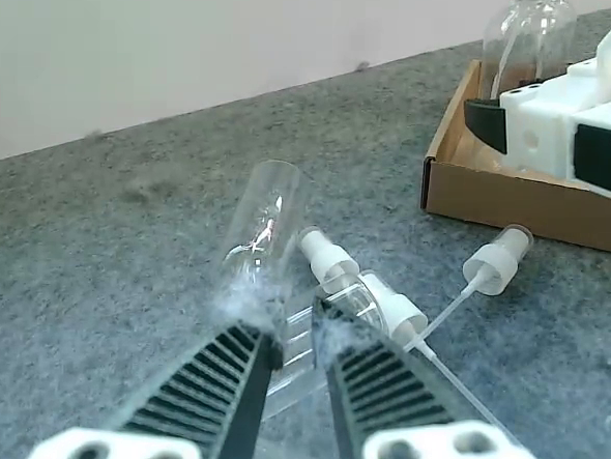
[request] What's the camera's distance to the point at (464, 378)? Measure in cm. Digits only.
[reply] 22.1
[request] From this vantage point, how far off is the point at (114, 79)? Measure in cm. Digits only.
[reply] 41.7
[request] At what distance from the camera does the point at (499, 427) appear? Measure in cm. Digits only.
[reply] 20.2
